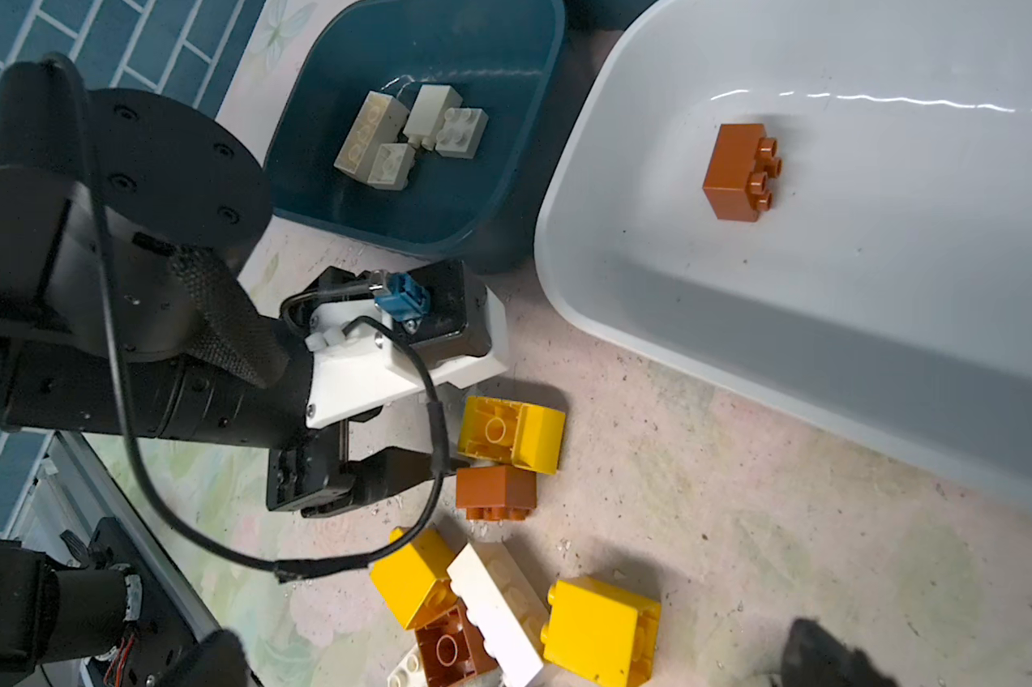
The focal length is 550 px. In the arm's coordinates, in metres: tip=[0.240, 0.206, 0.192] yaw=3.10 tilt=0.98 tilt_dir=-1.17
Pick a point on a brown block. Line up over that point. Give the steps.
Brown block: at (498, 491)
Where the gripper would land: (726, 605)
Offset right in the image ~ -0.094 m
Offset up in the image ~ 0.049 m
Image right, in the arm's axes = (cos(yaw), sin(yaw)) = (cos(3.10), sin(3.10)) = (-0.999, 0.042)
Image up, in the arm's axes = (-sin(yaw), cos(yaw)) = (-0.042, -0.999)
Move = offset right * image right + offset up * image up = -0.094 * (-0.999, 0.042) + 0.049 * (-0.042, -0.999) = (0.092, -0.053) m
New position = tip + move = (0.240, 0.206) + (0.092, -0.053) = (0.332, 0.153) m
Length of the move = sqrt(0.092**2 + (-0.053)**2) = 0.106 m
Lined up before moving (within 0.02 m)? 0.106 >= 0.02, so no
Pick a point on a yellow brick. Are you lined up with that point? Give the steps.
Yellow brick: at (601, 633)
Where the gripper would land: (726, 605)
Offset right in the image ~ -0.045 m
Offset up in the image ~ -0.009 m
Image right, in the arm's axes = (cos(yaw), sin(yaw)) = (cos(3.10), sin(3.10)) = (-0.999, 0.042)
Image up, in the arm's axes = (-sin(yaw), cos(yaw)) = (-0.042, -0.999)
Move = offset right * image right + offset up * image up = -0.045 * (-0.999, 0.042) + (-0.009) * (-0.042, -0.999) = (0.045, 0.007) m
New position = tip + move = (0.240, 0.206) + (0.045, 0.007) = (0.285, 0.213) m
Length of the move = sqrt(0.045**2 + 0.007**2) = 0.046 m
Lined up (within 0.02 m)? 0.046 >= 0.02, so no
